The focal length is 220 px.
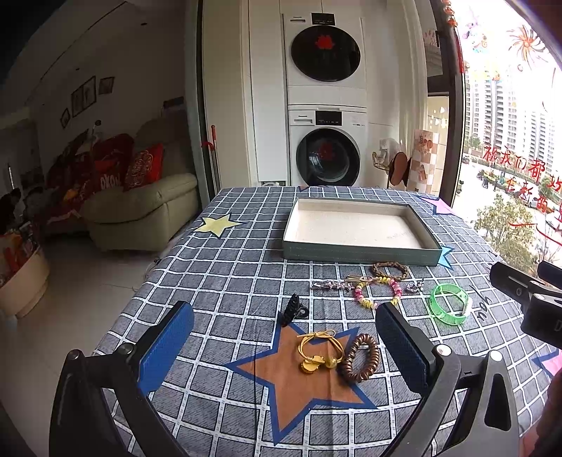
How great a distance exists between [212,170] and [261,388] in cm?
138.6

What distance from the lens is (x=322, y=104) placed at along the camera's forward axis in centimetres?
132.6

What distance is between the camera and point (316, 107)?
134.2 cm

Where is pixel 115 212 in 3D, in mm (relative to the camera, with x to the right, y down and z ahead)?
(-1097, -180, 1093)

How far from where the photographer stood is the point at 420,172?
1071 millimetres

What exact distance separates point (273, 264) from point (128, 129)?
2.766 meters

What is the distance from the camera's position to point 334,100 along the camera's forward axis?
1.300 meters

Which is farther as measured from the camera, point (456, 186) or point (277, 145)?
point (277, 145)

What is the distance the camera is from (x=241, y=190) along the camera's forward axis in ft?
2.291

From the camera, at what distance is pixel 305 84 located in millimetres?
1256

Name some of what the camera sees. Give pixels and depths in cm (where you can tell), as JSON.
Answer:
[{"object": "sofa", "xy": [140, 207], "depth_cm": 105.0}, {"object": "empty shallow grey-green box", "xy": [358, 253], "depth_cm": 34.1}, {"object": "green bangle", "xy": [450, 304]}, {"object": "grey checked cloth", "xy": [231, 281], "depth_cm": 33.0}, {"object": "brown braided bracelet", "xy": [390, 270]}, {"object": "brown coil tie", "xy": [360, 358]}]

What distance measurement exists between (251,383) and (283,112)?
1629 millimetres

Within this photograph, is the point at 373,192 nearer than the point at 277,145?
Yes

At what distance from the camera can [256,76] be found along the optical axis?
1253 mm

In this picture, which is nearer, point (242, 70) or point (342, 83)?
point (242, 70)

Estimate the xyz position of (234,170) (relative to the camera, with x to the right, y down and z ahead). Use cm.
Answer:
(-31.4, -45.1, 132.8)

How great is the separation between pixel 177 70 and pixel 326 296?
2.529 m

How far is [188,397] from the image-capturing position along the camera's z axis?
0.167m
